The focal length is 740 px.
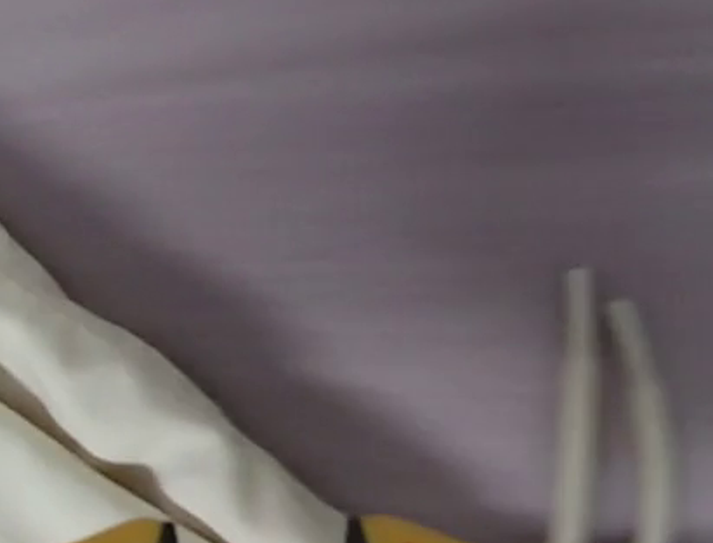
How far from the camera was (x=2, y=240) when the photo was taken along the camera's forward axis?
0.163 m

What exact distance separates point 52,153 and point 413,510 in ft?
0.381

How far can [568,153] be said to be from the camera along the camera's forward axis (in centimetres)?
12.6

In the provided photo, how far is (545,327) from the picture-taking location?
0.419ft

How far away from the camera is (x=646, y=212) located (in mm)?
122

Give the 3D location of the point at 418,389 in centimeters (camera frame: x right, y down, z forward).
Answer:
(1.2, 2.2, 13.5)

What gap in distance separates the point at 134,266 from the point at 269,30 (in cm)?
5.9

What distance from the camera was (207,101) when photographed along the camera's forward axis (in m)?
0.150

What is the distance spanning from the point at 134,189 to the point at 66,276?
0.028m

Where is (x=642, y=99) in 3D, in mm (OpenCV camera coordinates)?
(52, -29, 122)

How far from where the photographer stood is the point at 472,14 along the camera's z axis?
0.432ft

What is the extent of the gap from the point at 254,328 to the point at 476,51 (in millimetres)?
69

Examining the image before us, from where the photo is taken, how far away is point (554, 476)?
12.7 cm

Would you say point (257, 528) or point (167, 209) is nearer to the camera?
point (257, 528)

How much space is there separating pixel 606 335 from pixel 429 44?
6.3 cm

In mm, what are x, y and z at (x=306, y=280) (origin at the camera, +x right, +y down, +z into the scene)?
(-10, 2, 143)

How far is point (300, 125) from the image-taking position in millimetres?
143

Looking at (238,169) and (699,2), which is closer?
(699,2)

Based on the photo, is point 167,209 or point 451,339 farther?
point 167,209

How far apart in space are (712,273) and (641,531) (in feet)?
0.158

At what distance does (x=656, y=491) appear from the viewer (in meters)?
0.120
